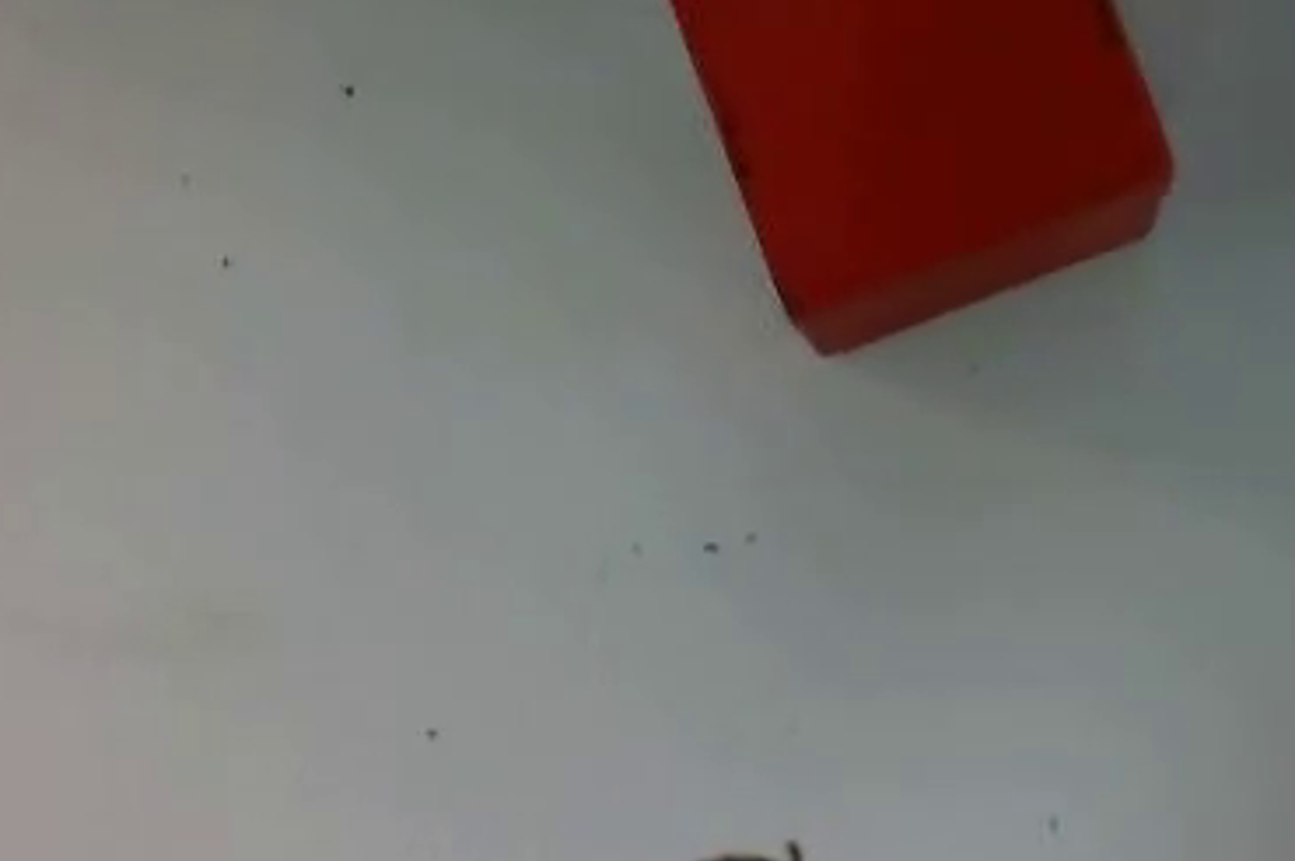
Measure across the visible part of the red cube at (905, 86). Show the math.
Real size ~ 4.9 cm
Edges: (724, 157), (1116, 6)
Apparent size = sqrt((1116 - 724)**2 + (157 - 6)**2) = 420 px
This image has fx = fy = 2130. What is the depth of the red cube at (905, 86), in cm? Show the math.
Depth = focal length * real size / apparent size = 2130 * 4.9 / 420 = 24.9 cm
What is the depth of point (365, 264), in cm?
30.1
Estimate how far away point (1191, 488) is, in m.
0.292
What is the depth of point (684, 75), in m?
0.301
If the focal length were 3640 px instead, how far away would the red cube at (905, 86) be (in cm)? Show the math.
Depth = focal length * real size / apparent size = 3640 * 4.9 / 420 = 42.5 cm
